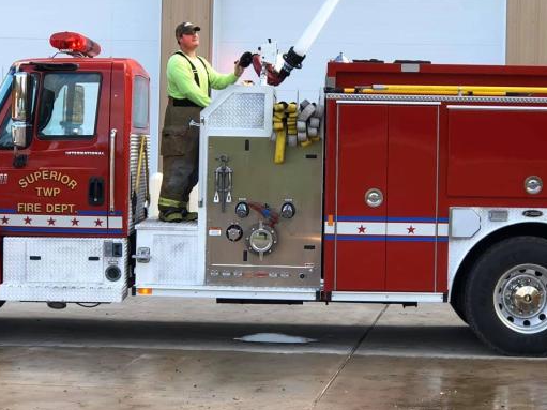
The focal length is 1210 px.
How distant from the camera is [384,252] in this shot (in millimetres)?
9818

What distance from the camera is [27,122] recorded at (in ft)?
33.1

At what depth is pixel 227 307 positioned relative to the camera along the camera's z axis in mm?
13583

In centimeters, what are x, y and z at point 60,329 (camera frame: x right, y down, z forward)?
(-200, 117, 1144)

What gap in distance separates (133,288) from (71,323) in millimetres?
1793

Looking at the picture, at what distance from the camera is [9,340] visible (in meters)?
10.5

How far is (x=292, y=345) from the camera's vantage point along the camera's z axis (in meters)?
10.5

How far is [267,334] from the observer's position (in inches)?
441

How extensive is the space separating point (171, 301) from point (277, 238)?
14.0 feet

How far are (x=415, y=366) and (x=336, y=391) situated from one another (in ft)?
4.21

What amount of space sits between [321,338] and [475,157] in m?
2.41

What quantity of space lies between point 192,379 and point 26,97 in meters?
2.92

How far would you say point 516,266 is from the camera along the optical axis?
31.8 feet

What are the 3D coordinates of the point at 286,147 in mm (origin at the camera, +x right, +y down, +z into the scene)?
(106, -475, 9889)

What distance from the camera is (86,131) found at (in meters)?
10.1

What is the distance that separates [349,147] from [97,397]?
3.04m

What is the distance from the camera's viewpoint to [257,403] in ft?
25.9

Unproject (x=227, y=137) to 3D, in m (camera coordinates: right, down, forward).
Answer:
(-0.38, -0.55, 9.91)
